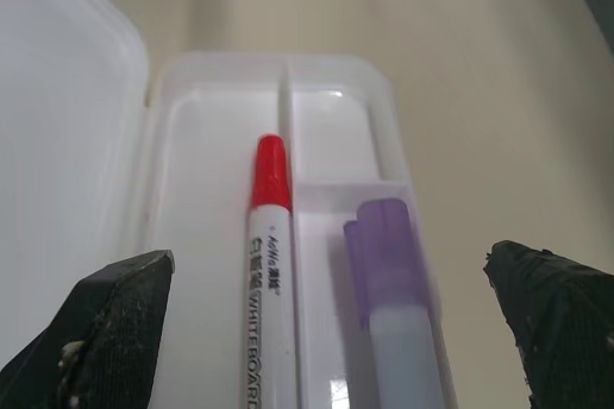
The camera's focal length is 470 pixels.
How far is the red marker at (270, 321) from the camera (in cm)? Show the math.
True size ≈ 1.4 cm
Edge pixels: (244, 321), (294, 321)
Size in pixels = 294 - 244 = 50 px
Distance = focal length · true size / size in pixels = 470 · 1.4 / 50 = 13.2 cm
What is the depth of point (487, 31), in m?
0.226
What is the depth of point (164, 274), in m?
0.099
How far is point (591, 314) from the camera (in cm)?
6.9
